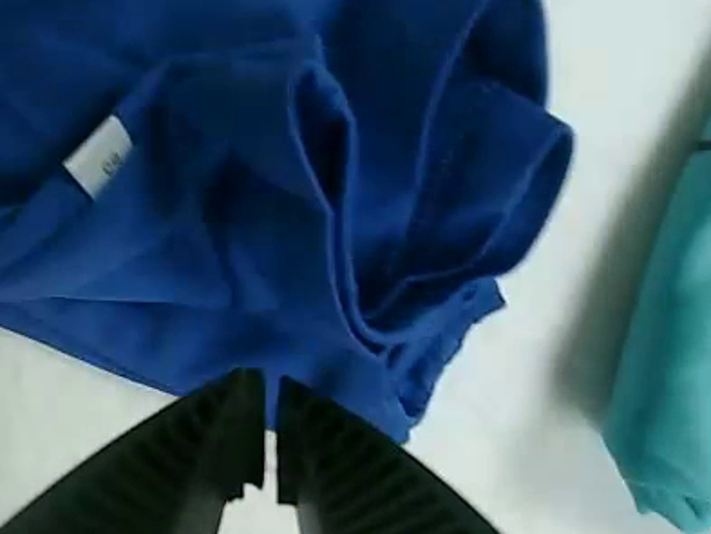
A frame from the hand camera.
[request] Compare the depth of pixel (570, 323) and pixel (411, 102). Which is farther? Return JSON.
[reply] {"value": "pixel (570, 323)"}
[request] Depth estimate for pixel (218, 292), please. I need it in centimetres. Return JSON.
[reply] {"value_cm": 19.9}
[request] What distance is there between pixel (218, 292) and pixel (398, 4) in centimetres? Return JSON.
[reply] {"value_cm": 8.2}
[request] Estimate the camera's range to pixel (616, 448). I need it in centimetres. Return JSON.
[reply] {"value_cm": 20.6}
